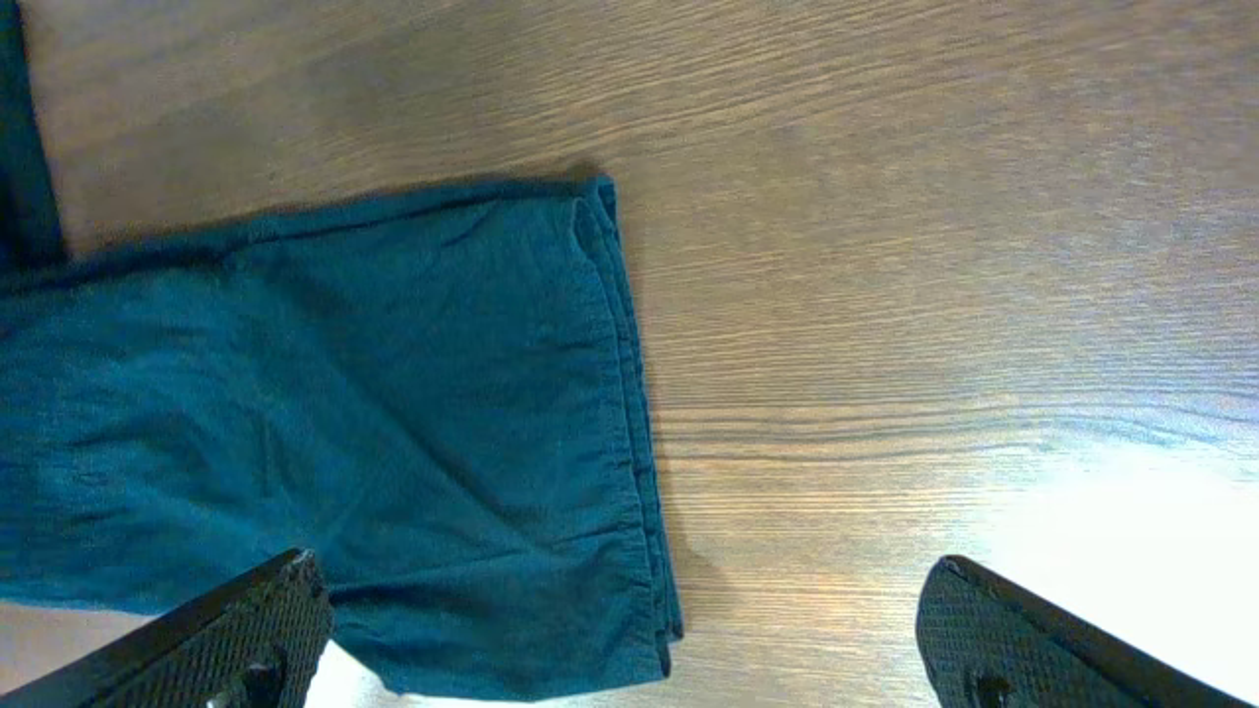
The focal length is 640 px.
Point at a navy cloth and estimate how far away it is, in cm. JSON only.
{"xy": [335, 380], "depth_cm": 41.4}
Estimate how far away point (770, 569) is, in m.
0.342
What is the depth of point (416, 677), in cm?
41.6
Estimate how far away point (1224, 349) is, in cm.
26.4
